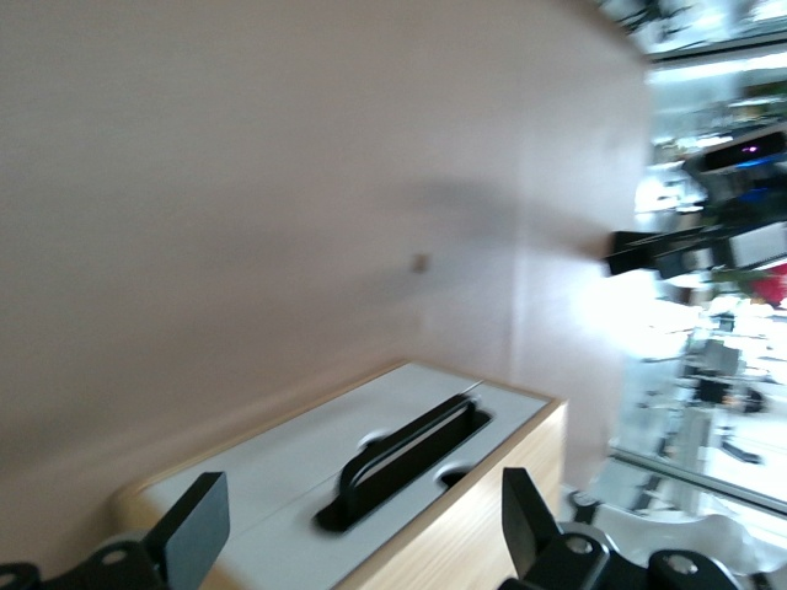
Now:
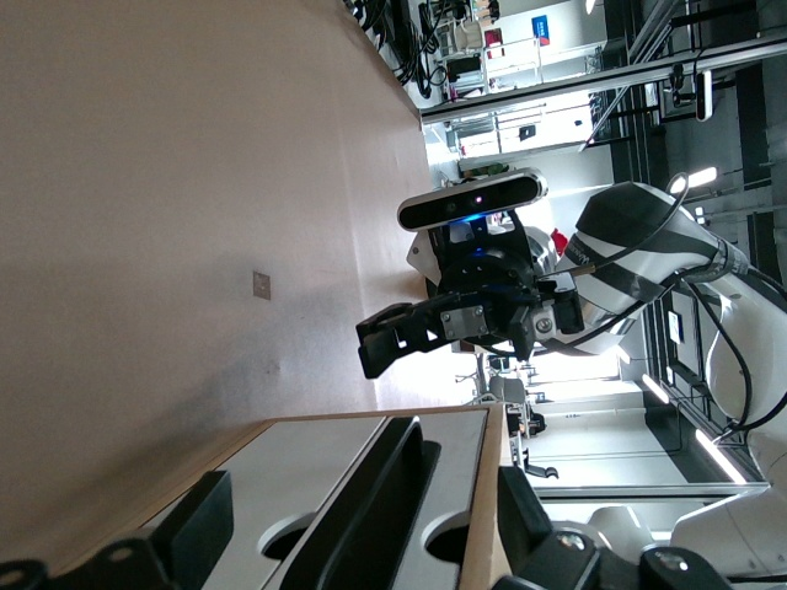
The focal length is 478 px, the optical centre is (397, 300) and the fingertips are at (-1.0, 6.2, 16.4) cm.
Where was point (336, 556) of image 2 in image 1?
[376, 460]
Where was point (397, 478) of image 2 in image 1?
[458, 427]
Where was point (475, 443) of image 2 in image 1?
[517, 424]
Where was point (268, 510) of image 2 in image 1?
[371, 423]
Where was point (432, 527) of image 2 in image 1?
[449, 466]
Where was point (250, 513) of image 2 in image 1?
[362, 421]
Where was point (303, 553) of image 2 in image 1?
[363, 453]
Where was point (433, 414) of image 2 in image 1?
[508, 392]
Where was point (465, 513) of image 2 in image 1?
[473, 465]
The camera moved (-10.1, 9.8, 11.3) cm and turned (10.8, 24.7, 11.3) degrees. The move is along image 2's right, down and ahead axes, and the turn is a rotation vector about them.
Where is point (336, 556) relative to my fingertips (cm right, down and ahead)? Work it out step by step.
In image 1: (376, 460)
Lens distortion: small
Without the rotation = (376, 460) rotated by (-10.8, -24.7, -11.3) degrees = (190, 619)
Parallax in x = 190 - 336 = -146 px
Pixels from centre = 190 - 397 = -207 px
Depth = (focal length * move right - pixels from centre * move ahead) / parallax = (478 * (-10.1) - (-207) * 11.3) / (-146) = (-4827.8 - (-2339.1)) / (-146) = -2488.7 / (-146) = 17.0 cm
Right of the camera = (x - centre x) * depth / focal length = (336 - 397) * 17.0 / 478 = -2.2 cm
Down from the camera = (y - centre y) * depth / focal length = (556 - 300) * 17.0 / 478 = 9.1 cm
Offset = (right, down, depth) - fingertips = (-2.2, 9.1, 17.0) - (-1.0, 6.2, 16.4) = (-1.2, 2.9, 0.6) cm
Would closing now pinch that exact spot? no
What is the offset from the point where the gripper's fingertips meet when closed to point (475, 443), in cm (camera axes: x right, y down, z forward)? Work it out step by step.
In image 1: (517, 424)
Lens distortion: small
Without the rotation = (517, 424) rotated by (-10.8, -24.7, -11.3) degrees = (342, 516)
Parallax in x = 342 - 475 = -133 px
Pixels from centre = 342 - 397 = -55 px
Depth = (focal length * move right - pixels from centre * move ahead) / parallax = (478 * (-10.1) - (-55) * 11.3) / (-133) = (-4827.8 - (-621.5)) / (-133) = -4206.3 / (-133) = 31.6 cm
Right of the camera = (x - centre x) * depth / focal length = (475 - 397) * 31.6 / 478 = 5.2 cm
Down from the camera = (y - centre y) * depth / focal length = (443 - 300) * 31.6 / 478 = 9.5 cm
Offset = (right, down, depth) - fingertips = (5.2, 9.5, 31.6) - (-1.0, 6.2, 16.4) = (6.2, 3.3, 15.2) cm
Would closing now pinch that exact spot? no
